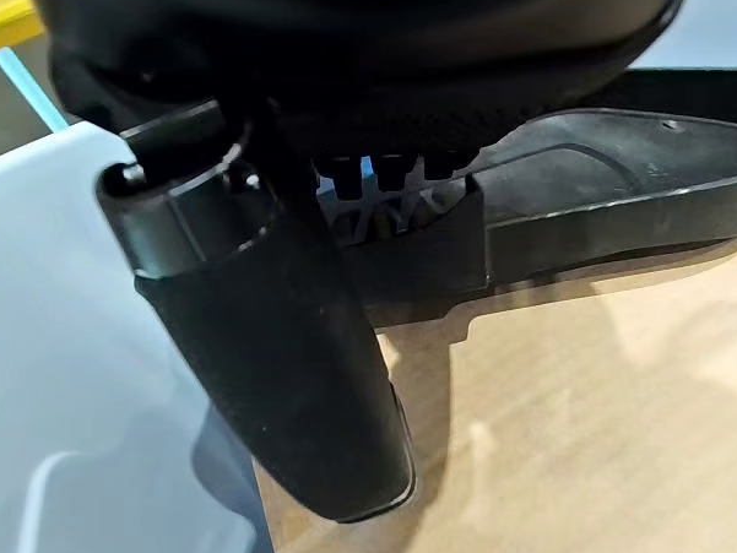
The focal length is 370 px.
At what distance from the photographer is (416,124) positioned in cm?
6.5

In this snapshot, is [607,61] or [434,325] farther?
[434,325]

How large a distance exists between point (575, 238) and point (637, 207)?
0.64 inches

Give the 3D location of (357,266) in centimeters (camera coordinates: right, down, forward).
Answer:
(-0.3, -0.3, 10.3)

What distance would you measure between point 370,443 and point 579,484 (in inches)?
2.22

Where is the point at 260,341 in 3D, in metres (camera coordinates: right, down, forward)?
(-0.017, 0.010, 0.058)

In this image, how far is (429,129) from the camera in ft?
0.218

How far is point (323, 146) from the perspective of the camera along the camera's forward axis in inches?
2.63

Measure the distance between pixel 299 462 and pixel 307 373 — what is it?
0.023 metres

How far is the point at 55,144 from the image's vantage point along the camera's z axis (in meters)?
0.186

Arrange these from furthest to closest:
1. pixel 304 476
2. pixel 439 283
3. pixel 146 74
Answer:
pixel 439 283 > pixel 304 476 > pixel 146 74

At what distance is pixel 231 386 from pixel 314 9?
55 millimetres

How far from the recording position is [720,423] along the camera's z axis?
93 millimetres

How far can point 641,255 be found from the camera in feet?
0.375

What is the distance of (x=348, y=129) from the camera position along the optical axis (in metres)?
0.064

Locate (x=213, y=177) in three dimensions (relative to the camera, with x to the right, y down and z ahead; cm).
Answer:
(-2.0, -1.3, 4.8)

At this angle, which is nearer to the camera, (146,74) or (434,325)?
(146,74)

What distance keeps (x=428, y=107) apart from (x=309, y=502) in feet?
0.265

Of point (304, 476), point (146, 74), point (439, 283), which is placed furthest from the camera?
point (439, 283)

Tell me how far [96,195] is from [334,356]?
4.3 cm

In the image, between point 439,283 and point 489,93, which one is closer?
point 489,93

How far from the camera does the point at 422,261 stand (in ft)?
0.324

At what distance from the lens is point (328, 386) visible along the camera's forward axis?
2.61 inches
